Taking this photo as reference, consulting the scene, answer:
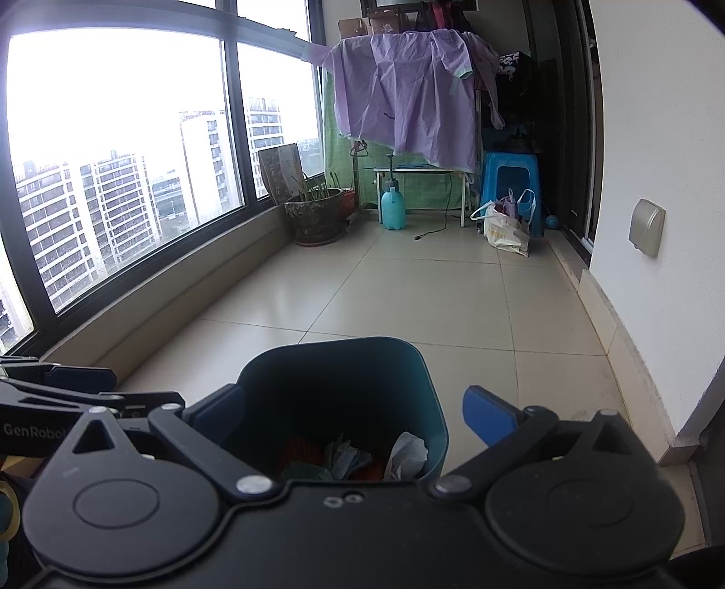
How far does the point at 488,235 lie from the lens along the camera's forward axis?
1410 millimetres

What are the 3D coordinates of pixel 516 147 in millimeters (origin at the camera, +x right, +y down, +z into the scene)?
(746, -801, 1415)

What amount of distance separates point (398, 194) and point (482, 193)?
0.424m

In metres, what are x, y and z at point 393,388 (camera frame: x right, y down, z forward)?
(0.037, 0.103, 0.434)

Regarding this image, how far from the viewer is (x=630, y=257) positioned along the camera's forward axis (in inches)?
24.51

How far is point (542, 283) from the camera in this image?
1083mm

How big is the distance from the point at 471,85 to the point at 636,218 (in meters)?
1.096

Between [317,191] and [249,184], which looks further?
[317,191]

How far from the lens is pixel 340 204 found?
5.403 ft

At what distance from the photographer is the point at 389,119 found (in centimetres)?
146.1

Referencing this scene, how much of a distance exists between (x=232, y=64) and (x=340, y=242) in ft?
3.351

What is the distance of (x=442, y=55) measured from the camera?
46.95 inches

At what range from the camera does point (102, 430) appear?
0.214 feet

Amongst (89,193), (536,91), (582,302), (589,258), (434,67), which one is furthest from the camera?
(536,91)

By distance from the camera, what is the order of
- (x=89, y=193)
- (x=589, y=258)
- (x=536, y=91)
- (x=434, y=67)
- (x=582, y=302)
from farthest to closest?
(x=536, y=91)
(x=434, y=67)
(x=589, y=258)
(x=582, y=302)
(x=89, y=193)

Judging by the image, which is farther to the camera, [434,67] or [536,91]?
[536,91]

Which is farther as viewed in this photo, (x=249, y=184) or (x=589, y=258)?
(x=249, y=184)

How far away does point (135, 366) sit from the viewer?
0.836m

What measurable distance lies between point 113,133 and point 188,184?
39.9 centimetres

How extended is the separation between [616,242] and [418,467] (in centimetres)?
78.1

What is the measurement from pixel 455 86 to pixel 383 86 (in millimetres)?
360

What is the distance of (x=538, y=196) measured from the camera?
4.544 ft

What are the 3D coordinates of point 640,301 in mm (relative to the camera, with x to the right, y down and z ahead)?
(619, -17, 575)
